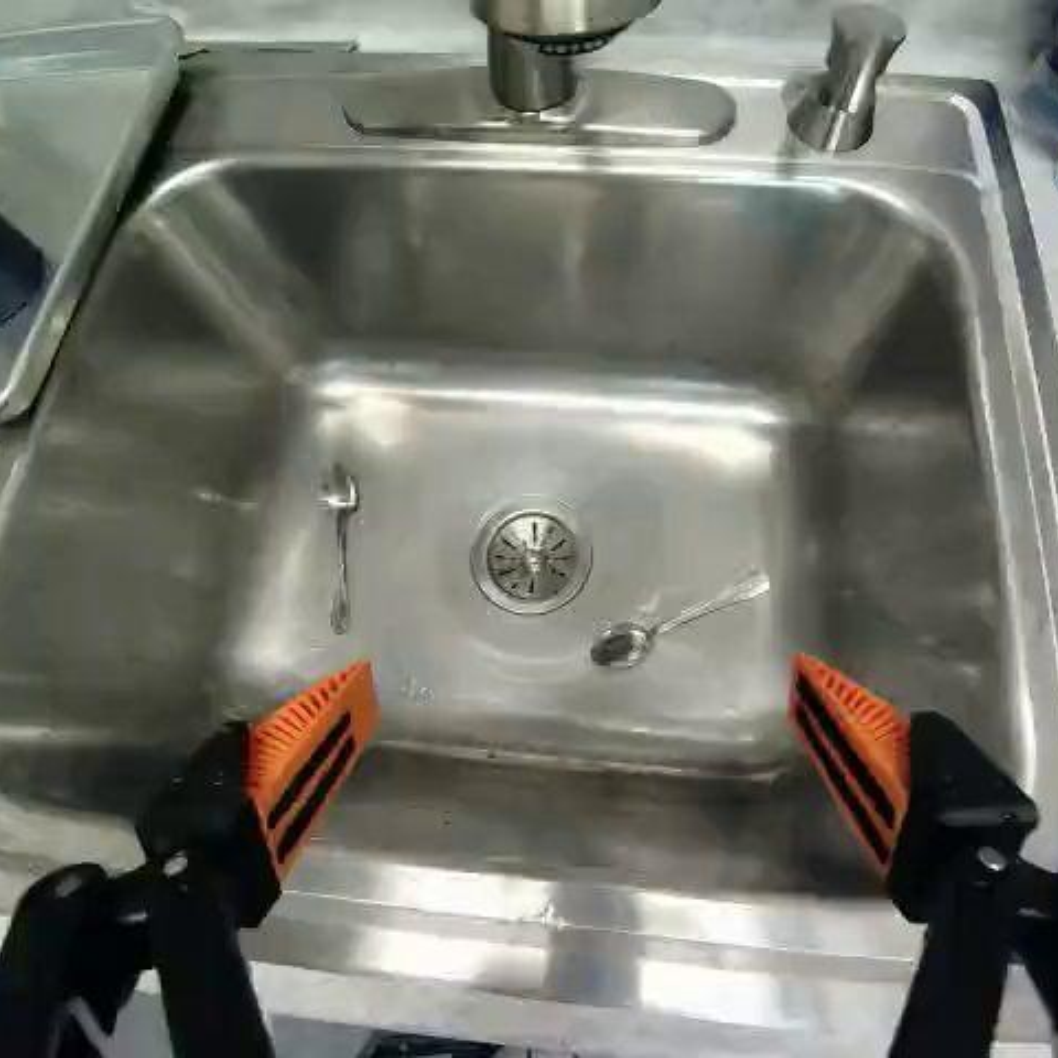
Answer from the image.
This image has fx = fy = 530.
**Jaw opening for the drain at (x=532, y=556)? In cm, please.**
11 centimeters

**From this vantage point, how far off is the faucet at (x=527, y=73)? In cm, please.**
31 centimeters

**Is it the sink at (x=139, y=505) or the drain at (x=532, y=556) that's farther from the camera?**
the drain

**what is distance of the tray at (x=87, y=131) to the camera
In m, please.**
0.36 meters

